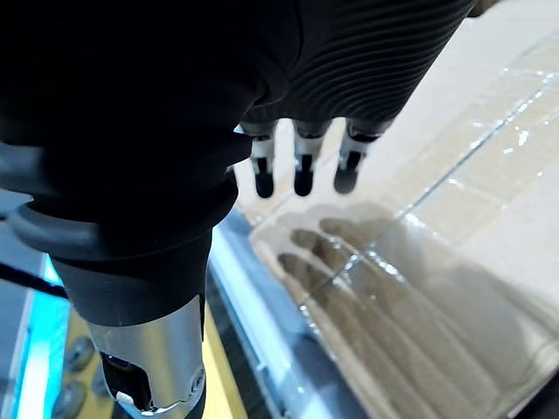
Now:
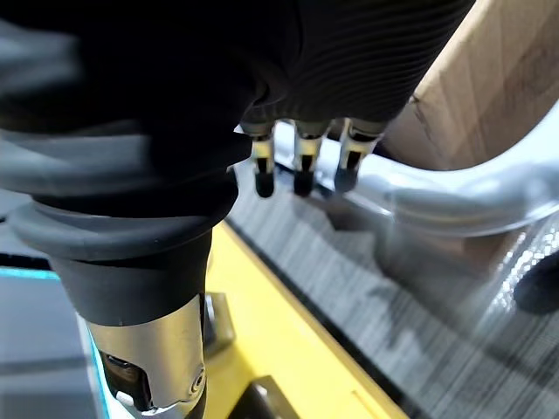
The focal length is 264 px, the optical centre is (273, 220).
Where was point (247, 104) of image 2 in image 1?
on the gripper
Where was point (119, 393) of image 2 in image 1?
on the gripper
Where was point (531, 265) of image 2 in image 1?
out of view
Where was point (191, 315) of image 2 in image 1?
on the gripper
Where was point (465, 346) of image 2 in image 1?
out of view
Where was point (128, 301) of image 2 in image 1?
on the gripper
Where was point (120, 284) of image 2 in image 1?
on the gripper
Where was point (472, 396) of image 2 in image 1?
out of view
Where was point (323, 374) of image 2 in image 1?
out of view
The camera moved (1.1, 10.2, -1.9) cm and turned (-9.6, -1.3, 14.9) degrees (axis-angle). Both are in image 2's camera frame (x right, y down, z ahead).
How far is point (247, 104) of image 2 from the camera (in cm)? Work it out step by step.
Same point in image 1: it moves with the camera, so can't triangulate
Depth ≈ 5.8 cm
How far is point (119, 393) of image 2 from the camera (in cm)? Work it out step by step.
Same point in image 1: it moves with the camera, so can't triangulate
Depth ≈ 7.6 cm
